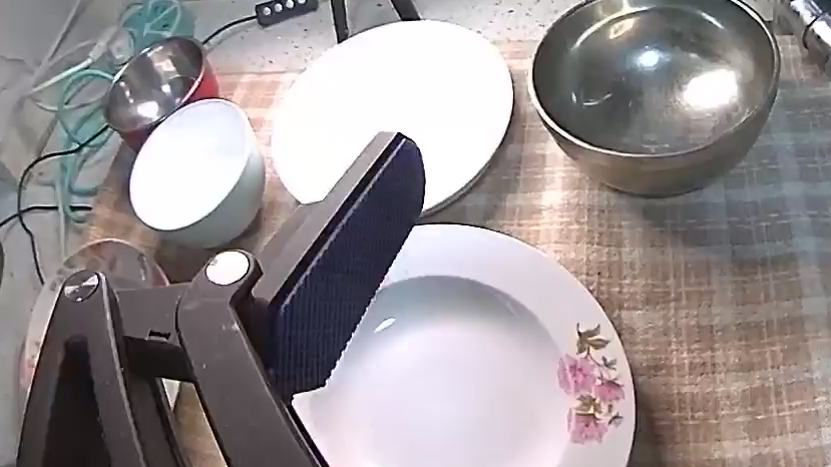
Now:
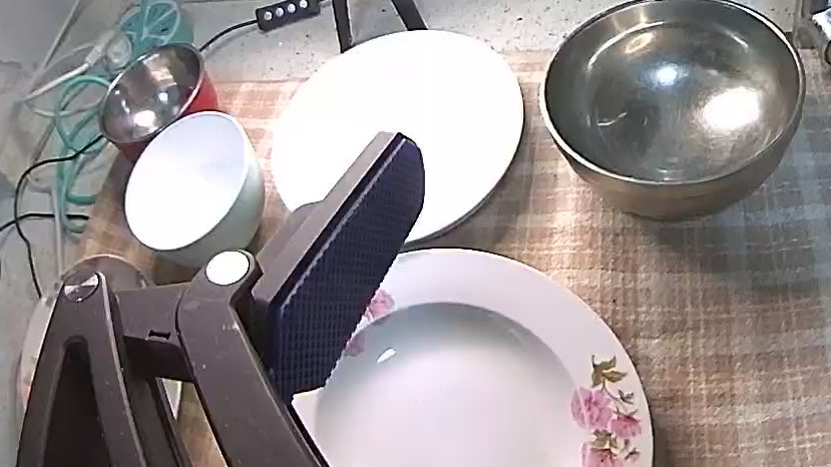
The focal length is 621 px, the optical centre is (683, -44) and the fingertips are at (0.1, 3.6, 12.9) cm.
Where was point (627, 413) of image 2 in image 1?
[610, 378]
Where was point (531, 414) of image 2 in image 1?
[519, 381]
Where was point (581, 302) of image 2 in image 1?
[568, 274]
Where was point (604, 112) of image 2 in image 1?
[590, 94]
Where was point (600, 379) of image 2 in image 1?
[585, 346]
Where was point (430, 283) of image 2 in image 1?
[424, 257]
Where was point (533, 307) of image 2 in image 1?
[522, 279]
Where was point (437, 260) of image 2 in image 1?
[431, 235]
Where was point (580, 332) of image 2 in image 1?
[566, 302]
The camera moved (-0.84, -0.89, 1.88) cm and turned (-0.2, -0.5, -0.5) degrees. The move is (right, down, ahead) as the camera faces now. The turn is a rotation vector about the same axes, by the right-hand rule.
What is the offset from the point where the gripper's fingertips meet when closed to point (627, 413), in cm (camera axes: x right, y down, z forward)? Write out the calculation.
Same point in image 1: (610, 378)
Lens distortion: too large to triangulate
Estimated depth ≈ 22.5 cm
Right of the camera ≈ -2.5 cm
Down from the camera ≈ 20.8 cm
From the fingertips = (right, down, depth) - fingertips = (-2.5, 20.8, 22.5) - (0.1, 3.6, 12.9) = (-2.6, 17.2, 9.6) cm
If I closed now, would that point be between the fingertips? no
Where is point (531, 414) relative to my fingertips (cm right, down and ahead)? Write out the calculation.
Same point in image 1: (519, 381)
Lens distortion: too large to triangulate
Estimated depth ≈ 23.5 cm
Right of the camera ≈ -7.4 cm
Down from the camera ≈ 22.3 cm
From the fingertips = (right, down, depth) - fingertips = (-7.4, 22.3, 23.5) - (0.1, 3.6, 12.9) = (-7.5, 18.7, 10.6) cm
If I closed now, would that point be between the fingertips? no
